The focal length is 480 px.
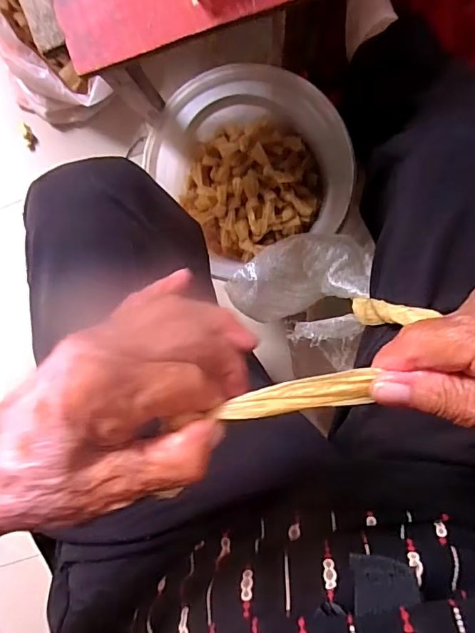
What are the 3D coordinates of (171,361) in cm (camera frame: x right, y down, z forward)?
(-2.7, 1.8, 19.4)

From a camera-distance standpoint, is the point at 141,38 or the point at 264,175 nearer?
the point at 141,38

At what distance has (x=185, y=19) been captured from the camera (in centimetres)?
31.2

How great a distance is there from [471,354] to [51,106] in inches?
29.07

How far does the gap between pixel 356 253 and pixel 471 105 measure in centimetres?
18.6

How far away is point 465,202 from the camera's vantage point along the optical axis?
0.319m

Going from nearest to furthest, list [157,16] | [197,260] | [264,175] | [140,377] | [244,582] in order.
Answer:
1. [140,377]
2. [244,582]
3. [157,16]
4. [197,260]
5. [264,175]

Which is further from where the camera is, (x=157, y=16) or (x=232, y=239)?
(x=232, y=239)

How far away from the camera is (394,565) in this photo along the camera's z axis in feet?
0.771

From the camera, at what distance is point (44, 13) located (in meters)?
0.327

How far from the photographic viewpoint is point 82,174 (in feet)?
1.214

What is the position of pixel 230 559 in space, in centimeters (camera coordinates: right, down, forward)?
(-0.4, 15.2, 30.1)

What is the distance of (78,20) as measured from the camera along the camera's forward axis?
316mm

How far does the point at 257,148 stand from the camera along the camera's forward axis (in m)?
0.663

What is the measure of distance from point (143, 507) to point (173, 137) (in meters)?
0.452

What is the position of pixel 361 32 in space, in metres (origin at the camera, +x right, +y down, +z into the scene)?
(0.154, -0.351, 0.593)

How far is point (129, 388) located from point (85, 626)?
0.265 metres

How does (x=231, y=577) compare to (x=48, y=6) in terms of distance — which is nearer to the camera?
(x=231, y=577)

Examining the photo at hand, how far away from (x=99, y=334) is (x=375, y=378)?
4.53 inches

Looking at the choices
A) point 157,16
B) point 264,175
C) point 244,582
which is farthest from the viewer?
point 264,175

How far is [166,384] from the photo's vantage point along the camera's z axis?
18.5 centimetres

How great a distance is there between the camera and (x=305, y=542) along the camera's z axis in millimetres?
299

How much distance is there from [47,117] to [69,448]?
0.705 m
